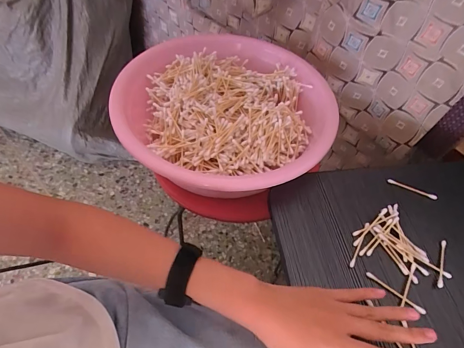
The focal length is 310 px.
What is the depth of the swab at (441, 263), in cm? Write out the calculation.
Opposite edges: (443, 239), (440, 288)
Physical span: about 6.0 cm
Apparent span = sqrt((443 - 440)^2 + (288 - 239)^2) = 49 px
Depth = focal length * physical span / apparent span = 310 * 6.0 / 49 = 38.0 cm
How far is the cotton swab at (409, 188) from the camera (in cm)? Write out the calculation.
Opposite edges: (386, 179), (437, 198)
Physical span: about 7.8 cm
Apparent span = sqrt((437 - 386)^2 + (198 - 179)^2) = 54 px
Depth = focal length * physical span / apparent span = 310 * 7.8 / 54 = 44.8 cm
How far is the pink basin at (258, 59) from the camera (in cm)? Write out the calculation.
Opposite edges: (109, 116), (339, 116)
Physical span: about 37.6 cm
Apparent span = 339 - 109 = 230 px
Depth = focal length * physical span / apparent span = 310 * 37.6 / 230 = 50.7 cm
